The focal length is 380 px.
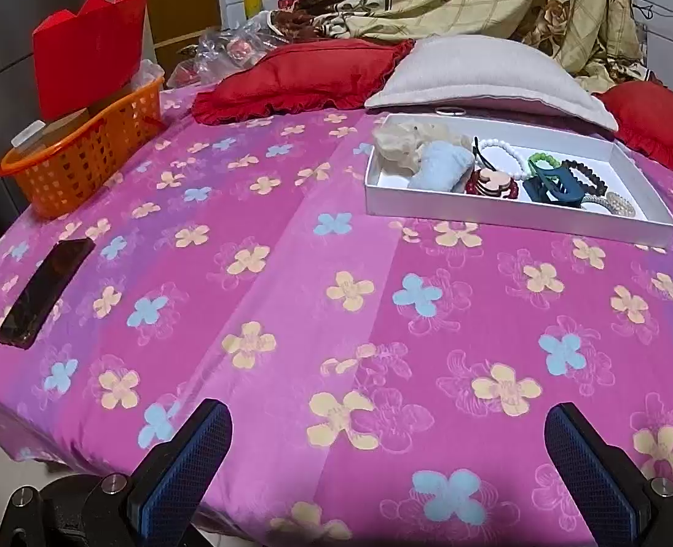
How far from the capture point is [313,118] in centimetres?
58.2

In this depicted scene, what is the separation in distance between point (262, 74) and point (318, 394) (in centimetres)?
63.0

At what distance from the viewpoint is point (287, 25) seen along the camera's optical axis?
93.1 cm

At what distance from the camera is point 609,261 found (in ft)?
0.947

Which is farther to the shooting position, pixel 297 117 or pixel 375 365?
pixel 297 117

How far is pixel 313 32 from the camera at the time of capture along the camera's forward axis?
2.984ft

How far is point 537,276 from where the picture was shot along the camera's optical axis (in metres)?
0.283

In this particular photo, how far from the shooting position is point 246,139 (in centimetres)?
55.1

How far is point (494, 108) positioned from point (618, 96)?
0.300 m

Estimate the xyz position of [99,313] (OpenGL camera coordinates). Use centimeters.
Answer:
(-22.1, -3.2, -30.0)

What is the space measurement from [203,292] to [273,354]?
95mm

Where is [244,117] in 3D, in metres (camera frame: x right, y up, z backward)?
(-0.169, 0.276, -0.619)

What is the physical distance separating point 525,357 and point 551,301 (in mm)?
64

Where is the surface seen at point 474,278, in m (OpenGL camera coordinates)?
(0.110, -0.003, -0.288)

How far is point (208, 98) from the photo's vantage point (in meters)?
0.678

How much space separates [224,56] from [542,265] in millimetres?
940

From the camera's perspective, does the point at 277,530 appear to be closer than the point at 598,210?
Yes

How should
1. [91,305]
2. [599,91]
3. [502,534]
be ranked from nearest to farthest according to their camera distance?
1. [502,534]
2. [91,305]
3. [599,91]

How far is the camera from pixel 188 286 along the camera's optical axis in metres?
0.313

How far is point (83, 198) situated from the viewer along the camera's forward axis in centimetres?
46.5

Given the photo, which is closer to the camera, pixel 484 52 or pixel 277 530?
pixel 277 530

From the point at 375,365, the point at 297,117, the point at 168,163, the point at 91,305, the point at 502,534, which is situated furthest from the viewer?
the point at 297,117

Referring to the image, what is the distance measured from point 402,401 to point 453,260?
5.41 inches
